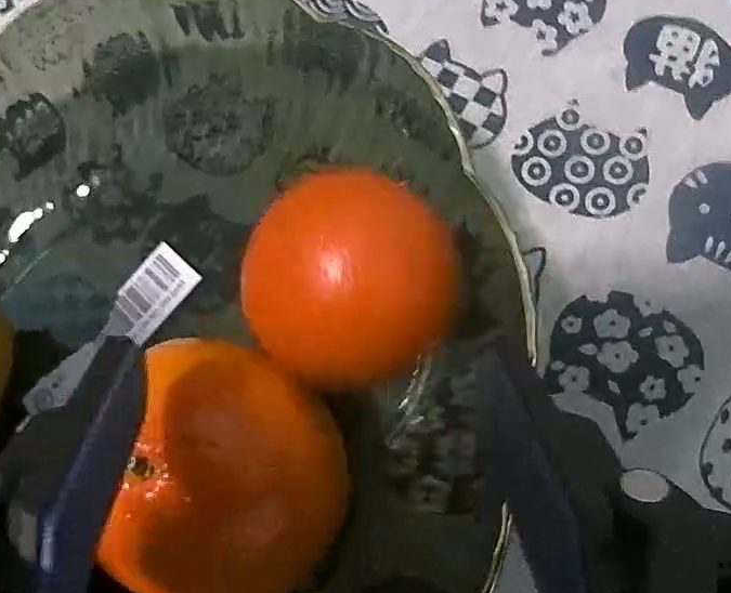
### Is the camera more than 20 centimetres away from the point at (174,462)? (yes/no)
No.

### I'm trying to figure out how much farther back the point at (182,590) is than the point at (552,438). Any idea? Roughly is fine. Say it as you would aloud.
Four centimetres.

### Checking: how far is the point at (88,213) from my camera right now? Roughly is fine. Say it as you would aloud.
Twenty-two centimetres.

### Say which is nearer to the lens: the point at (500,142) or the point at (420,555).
The point at (420,555).

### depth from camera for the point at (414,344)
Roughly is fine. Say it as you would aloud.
Fourteen centimetres.

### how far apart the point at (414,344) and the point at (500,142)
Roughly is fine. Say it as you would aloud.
Eight centimetres.

